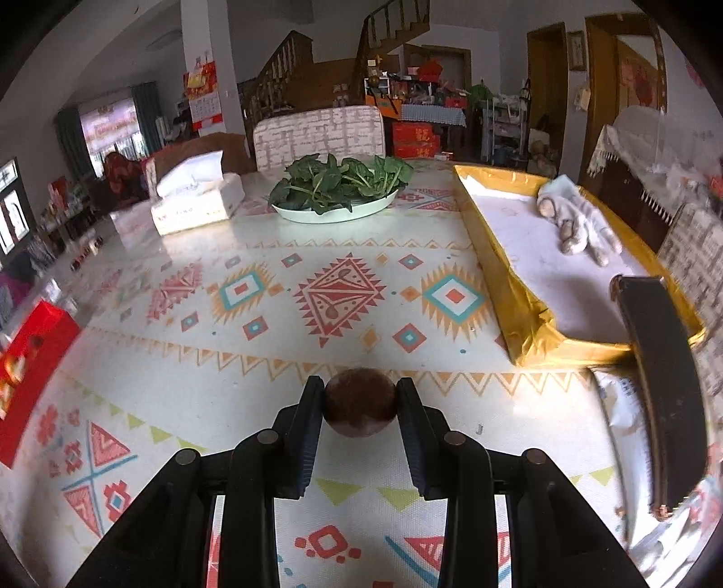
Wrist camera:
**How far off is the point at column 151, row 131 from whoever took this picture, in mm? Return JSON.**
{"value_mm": 3740}

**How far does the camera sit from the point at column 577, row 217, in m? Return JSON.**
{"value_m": 0.237}

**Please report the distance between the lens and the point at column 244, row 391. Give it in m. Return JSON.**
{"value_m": 0.160}

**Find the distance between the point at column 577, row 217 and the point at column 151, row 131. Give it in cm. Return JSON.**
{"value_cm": 693.2}

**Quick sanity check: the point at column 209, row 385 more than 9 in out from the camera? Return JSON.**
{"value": false}

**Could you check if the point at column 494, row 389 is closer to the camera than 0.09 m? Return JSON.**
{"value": false}

